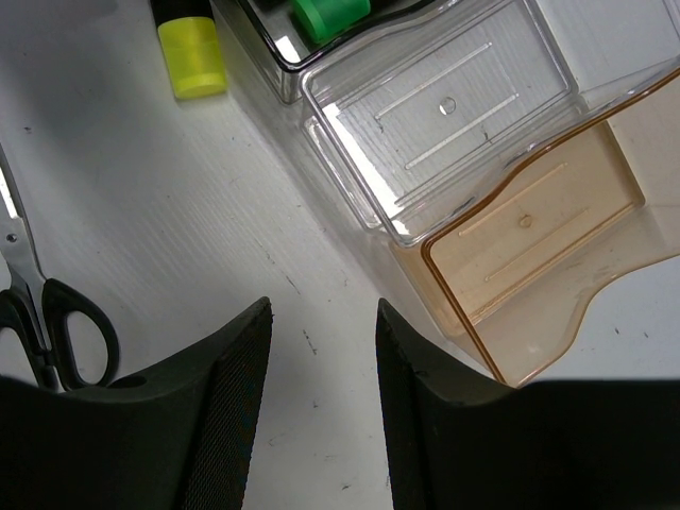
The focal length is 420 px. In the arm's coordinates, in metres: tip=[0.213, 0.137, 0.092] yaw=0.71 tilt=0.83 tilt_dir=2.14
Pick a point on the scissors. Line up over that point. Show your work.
Scissors: at (36, 305)
Spot straight below the gripper: (306, 281)
Offset right in the image ≈ -0.136 m
Offset up in the image ≈ -0.010 m
Image right, in the arm's axes = (cos(yaw), sin(yaw)) = (cos(0.71), sin(0.71)) = (0.758, 0.652)
Image up, in the arm's axes = (-sin(yaw), cos(yaw)) = (-0.652, 0.758)
Move = offset right × image right + offset up × image up = -0.136 × (0.758, 0.652) + (-0.010) × (-0.652, 0.758) = (-0.097, -0.096) m
New position = tip + move = (0.213, 0.137) + (-0.097, -0.096) = (0.116, 0.041) m
Length of the move = √((-0.097)² + (-0.096)²) = 0.136 m
Already lined up (within 0.02 m)? 0.136 ≥ 0.02, so no
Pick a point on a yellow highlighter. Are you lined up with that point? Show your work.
Yellow highlighter: at (185, 21)
Spot straight below the gripper: (306, 281)
Offset right in the image ≈ -0.058 m
Offset up in the image ≈ 0.125 m
Image right, in the arm's axes = (cos(yaw), sin(yaw)) = (cos(0.71), sin(0.71)) = (0.758, 0.652)
Image up, in the arm's axes = (-sin(yaw), cos(yaw)) = (-0.652, 0.758)
Move = offset right × image right + offset up × image up = -0.058 × (0.758, 0.652) + 0.125 × (-0.652, 0.758) = (-0.125, 0.057) m
New position = tip + move = (0.213, 0.137) + (-0.125, 0.057) = (0.088, 0.194) m
Length of the move = √((-0.125)² + 0.057²) = 0.137 m
Lined up (within 0.02 m)? 0.137 ≥ 0.02, so no
